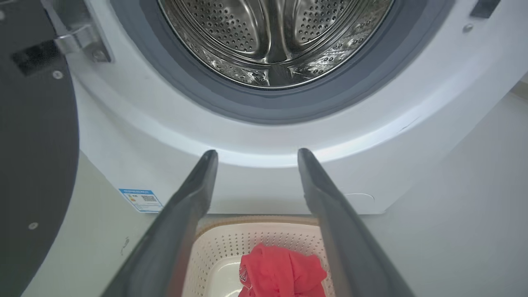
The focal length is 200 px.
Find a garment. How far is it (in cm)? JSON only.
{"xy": [279, 273], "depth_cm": 34.3}
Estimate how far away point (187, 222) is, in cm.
7.2
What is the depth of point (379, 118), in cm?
29.9
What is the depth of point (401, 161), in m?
0.343
